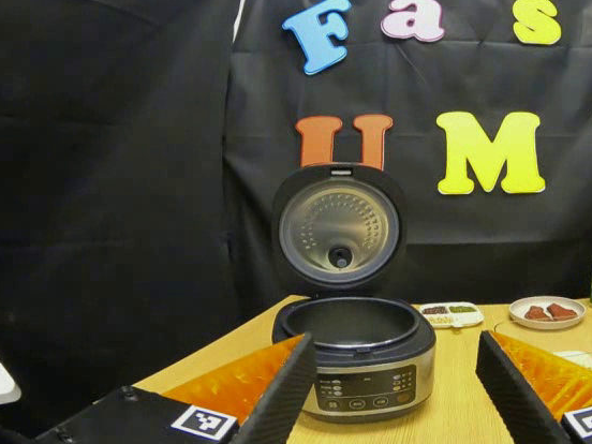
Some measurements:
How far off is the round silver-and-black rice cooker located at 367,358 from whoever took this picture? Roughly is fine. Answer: 14 inches
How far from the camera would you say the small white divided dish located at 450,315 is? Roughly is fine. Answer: 29 inches
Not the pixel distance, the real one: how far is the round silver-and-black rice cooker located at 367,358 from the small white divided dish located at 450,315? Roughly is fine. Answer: 19 inches
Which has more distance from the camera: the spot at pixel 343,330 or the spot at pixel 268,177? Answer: The spot at pixel 268,177
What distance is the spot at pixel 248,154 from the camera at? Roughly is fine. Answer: 45 inches
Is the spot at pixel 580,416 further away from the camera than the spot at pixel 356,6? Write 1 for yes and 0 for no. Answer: 0
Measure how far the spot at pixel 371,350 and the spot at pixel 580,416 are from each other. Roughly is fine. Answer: 14 inches
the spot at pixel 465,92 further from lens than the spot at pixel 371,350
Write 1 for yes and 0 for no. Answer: 1
